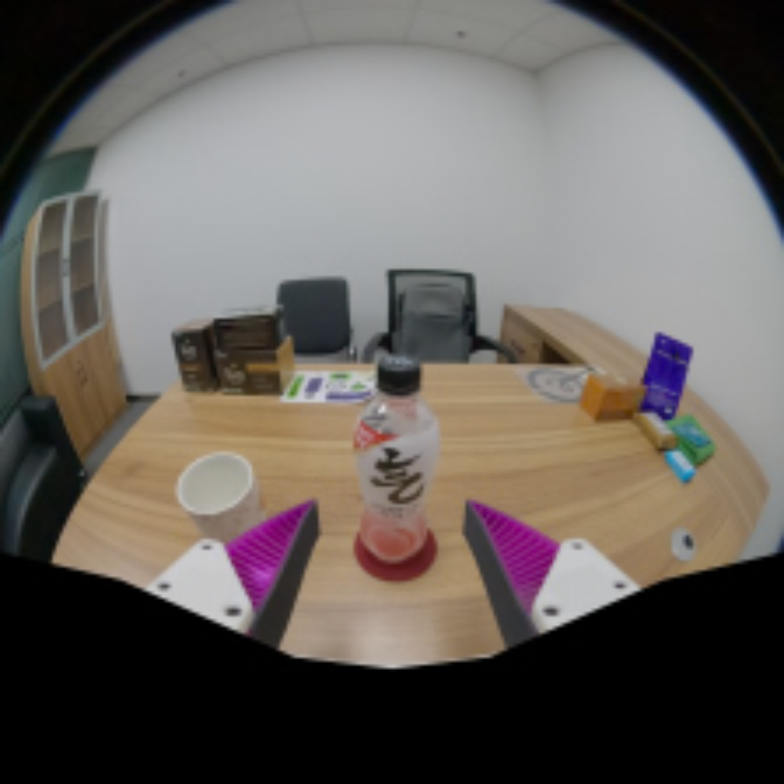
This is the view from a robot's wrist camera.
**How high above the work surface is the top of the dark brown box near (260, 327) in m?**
0.171

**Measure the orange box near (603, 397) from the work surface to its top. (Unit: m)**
0.077

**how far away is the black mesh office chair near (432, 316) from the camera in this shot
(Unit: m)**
1.279

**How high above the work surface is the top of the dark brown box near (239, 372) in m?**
0.089

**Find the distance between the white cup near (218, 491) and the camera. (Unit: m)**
0.303

